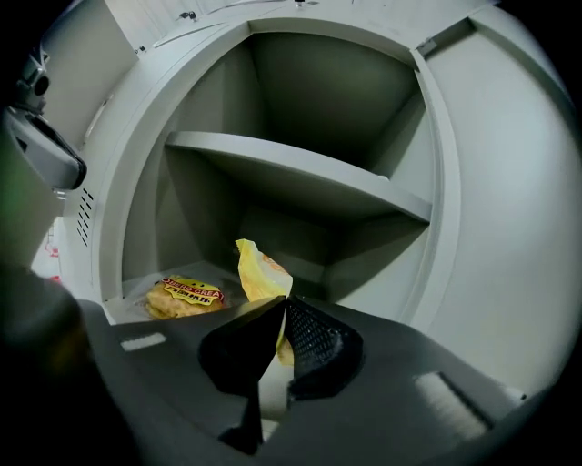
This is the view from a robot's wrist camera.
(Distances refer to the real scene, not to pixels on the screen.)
(1) dist the spot at pixel <209, 292> to the spot at pixel <283, 172>? Say it as you would aloud.
Solution: eighteen centimetres
(2) The yellow packet at <259, 273> — depth? Say it as you would aloud.
Solution: thirteen centimetres
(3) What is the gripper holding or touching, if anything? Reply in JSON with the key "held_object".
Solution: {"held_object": "yellow packet"}
(4) Tell me whether the spot at pixel <267, 106> is closer to the camera than the spot at pixel <283, 172>.
Solution: nope
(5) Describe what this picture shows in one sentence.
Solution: A gripper with black fingers holds a yellow packet in front of an open, light grey cabinet with a shelf, where another package with a yellow and red label lies at the lower left.
(6) Can you measure the spot at pixel <278, 296> to the yellow packet at <259, 273>? Say it as you would aloud.
Solution: three centimetres
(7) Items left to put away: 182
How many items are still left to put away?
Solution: 182 items
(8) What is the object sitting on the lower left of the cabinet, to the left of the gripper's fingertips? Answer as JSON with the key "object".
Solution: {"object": "clear plastic package with a yellow and red label"}
